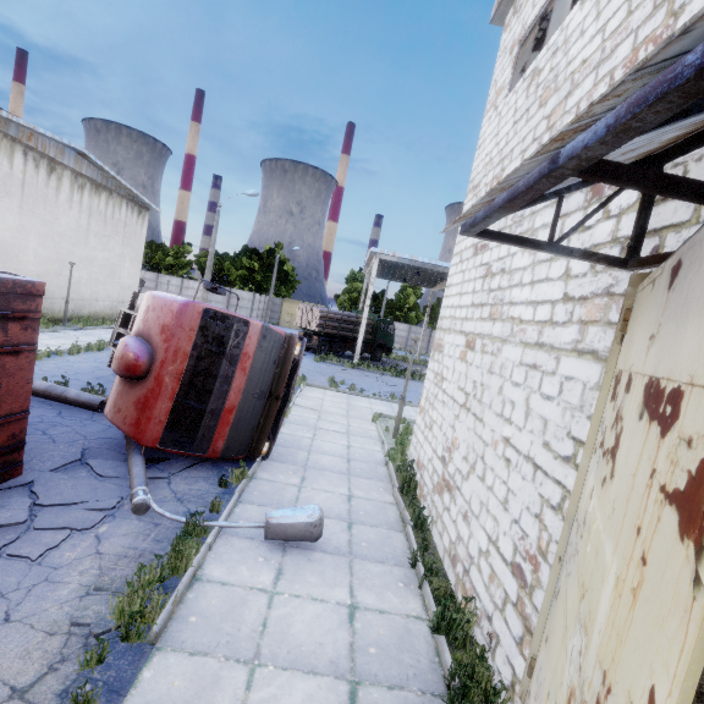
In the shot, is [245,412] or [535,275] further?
[245,412]

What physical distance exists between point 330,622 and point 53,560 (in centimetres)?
340

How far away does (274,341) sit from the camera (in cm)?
816

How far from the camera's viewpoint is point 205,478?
7.40m

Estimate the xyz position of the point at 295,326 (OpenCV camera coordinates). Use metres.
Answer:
(-7.86, -3.43, 53.83)

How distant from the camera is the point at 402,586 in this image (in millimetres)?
5499

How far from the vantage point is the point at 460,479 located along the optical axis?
6214 mm

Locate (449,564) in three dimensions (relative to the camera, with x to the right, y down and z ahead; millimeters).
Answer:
(1481, 3243, 5971)

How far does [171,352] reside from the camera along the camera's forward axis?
23.3 ft

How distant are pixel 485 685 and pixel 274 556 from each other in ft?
9.84

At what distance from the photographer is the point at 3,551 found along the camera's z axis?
15.2 ft

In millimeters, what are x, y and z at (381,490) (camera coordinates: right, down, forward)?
(641, 2999, 8437)

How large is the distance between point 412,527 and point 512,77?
8843 millimetres

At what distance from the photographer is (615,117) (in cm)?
139

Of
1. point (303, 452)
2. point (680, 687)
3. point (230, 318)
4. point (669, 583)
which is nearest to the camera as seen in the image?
point (680, 687)

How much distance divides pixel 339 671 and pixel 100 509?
409 centimetres

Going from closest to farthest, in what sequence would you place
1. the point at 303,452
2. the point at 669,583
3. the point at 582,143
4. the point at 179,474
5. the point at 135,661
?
the point at 669,583, the point at 582,143, the point at 135,661, the point at 179,474, the point at 303,452

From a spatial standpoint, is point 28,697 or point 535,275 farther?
point 535,275

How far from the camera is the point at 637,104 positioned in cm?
128

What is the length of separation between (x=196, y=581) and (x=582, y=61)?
808cm

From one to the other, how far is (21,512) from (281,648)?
13.1ft

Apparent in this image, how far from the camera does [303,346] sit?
8809mm

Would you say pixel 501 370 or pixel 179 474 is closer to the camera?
pixel 501 370
